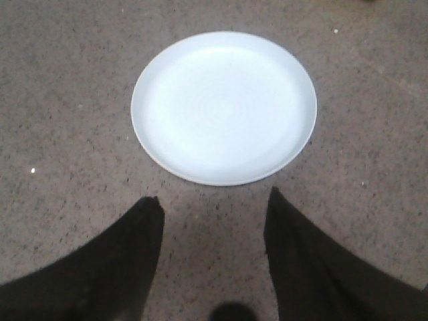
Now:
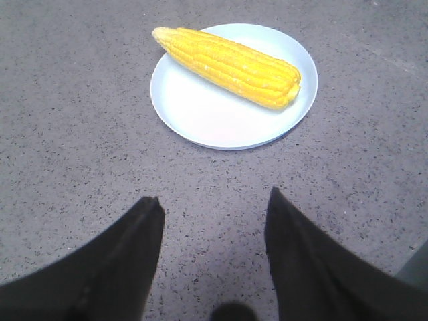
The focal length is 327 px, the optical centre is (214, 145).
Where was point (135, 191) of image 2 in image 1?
hidden
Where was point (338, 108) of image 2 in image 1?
[336, 136]
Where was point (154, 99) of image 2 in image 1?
[135, 122]
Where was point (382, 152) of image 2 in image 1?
[382, 190]
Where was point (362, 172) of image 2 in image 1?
[361, 214]
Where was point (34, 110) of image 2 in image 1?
out of view
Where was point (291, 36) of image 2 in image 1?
[288, 46]
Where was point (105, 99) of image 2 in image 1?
[78, 117]
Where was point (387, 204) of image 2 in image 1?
[387, 252]
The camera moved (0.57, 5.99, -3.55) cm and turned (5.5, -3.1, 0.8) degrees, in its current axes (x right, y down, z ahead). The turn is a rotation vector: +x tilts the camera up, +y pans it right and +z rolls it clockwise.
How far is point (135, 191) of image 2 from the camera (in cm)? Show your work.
Match in image 1: hidden, so can't triangulate
Depth ≈ 31.9 cm
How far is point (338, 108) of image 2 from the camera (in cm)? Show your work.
Match in image 1: (336, 136)
Lens distortion: small
With the camera's turn undone = (336, 136) rotated by (-5.5, 3.1, -0.8) degrees = (357, 166)
Shift in y = 166 − 108 = 58 px
Pixels from centre = 166 − 145 = 21 px
Depth = (focal length × move down − pixels from centre × move ahead) ÷ shift = (327 × 5.99 − 21 × (-3.55)) ÷ 58 = (1958.73 − (-74.55)) ÷ 58 = 2033.28 ÷ 58 = 35.1 cm
